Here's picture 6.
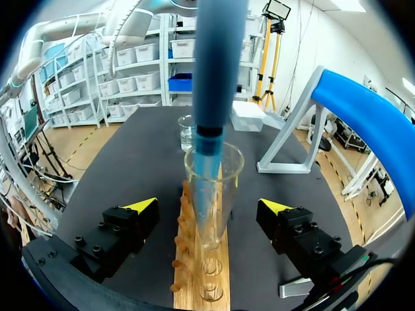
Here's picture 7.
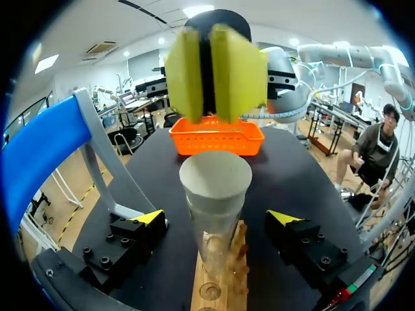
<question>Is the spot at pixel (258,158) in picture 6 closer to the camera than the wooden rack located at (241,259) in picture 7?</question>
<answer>no</answer>
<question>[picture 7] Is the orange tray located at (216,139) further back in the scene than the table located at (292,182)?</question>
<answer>yes</answer>
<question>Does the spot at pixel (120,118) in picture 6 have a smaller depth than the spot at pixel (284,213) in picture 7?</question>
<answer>no</answer>
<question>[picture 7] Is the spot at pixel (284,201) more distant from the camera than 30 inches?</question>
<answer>no</answer>
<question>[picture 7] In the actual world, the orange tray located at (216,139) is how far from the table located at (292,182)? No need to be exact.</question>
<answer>10 inches</answer>
